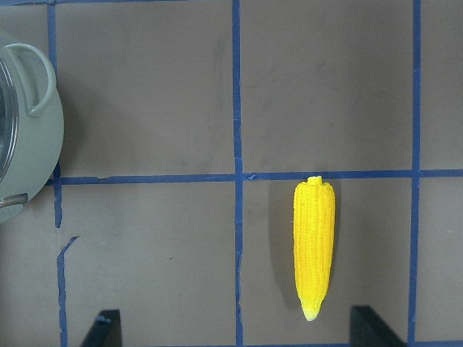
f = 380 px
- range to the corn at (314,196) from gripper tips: 326mm
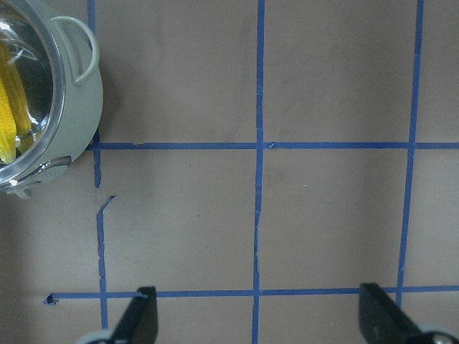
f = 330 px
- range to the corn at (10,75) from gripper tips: 435mm
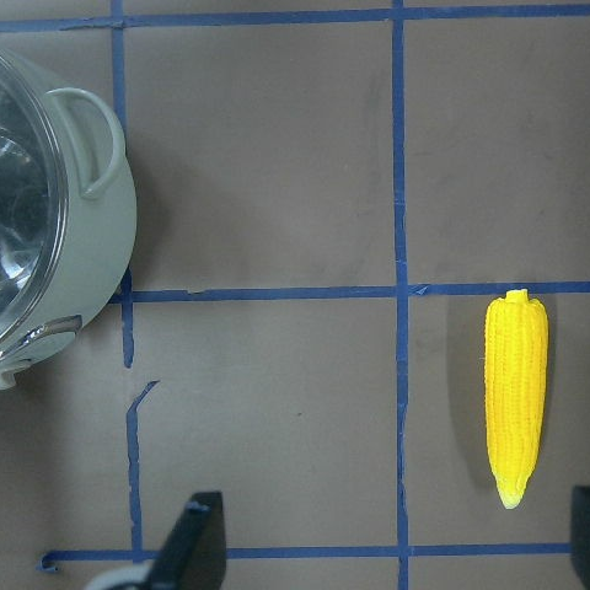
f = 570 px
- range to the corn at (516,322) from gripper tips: 325mm
